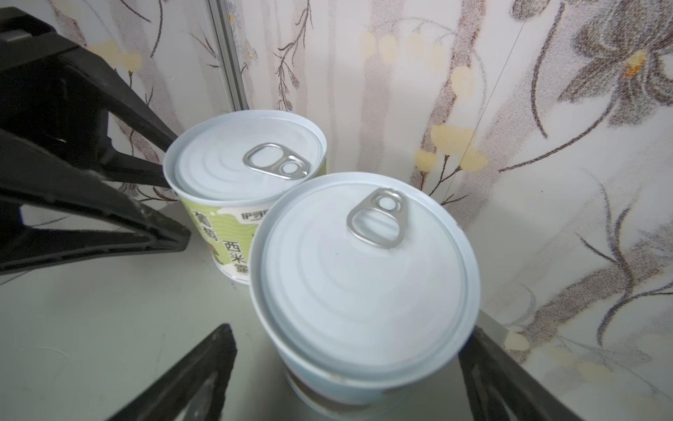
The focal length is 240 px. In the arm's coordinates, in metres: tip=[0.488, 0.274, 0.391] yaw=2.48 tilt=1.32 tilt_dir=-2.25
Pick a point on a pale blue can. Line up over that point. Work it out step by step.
Pale blue can: pixel (364, 273)
Where the gripper would land: (343, 338)
Error right in the picture ≈ 0.005 m
Error up in the picture ≈ 0.006 m
Picture right, in the arm's axes = (cos(yaw), sin(yaw)) = (cos(2.48), sin(2.48)) = (-0.789, 0.614)
Picture up, in the arm's axes = (-sin(yaw), cos(yaw)) = (-0.614, -0.789)
Move = error right × picture right + error up × picture up = 0.005 × (-0.789, 0.614) + 0.006 × (-0.614, -0.789) = (-0.008, -0.002) m
Target = tip + move = (0.488, 0.274) + (-0.008, -0.002) = (0.480, 0.272) m
Distance to move = √((-0.008)² + (-0.002)²) = 0.008 m
Lined up before moving (within 0.02 m)? 0.008 < 0.02, so yes
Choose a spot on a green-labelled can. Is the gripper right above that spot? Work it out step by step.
Green-labelled can: pixel (232, 174)
Where the gripper would land: (343, 338)
Error right in the picture ≈ -0.053 m
Error up in the picture ≈ 0.051 m
Picture right, in the arm's axes = (cos(yaw), sin(yaw)) = (cos(2.48), sin(2.48)) = (-0.789, 0.614)
Picture up, in the arm's axes = (-sin(yaw), cos(yaw)) = (-0.614, -0.789)
Move = error right × picture right + error up × picture up = -0.053 × (-0.789, 0.614) + 0.051 × (-0.614, -0.789) = (0.011, -0.073) m
Target = tip + move = (0.488, 0.274) + (0.011, -0.073) = (0.499, 0.201) m
Distance to move = √(0.011² + (-0.073)²) = 0.074 m
Lined up (within 0.02 m)? 0.074 ≥ 0.02, so no
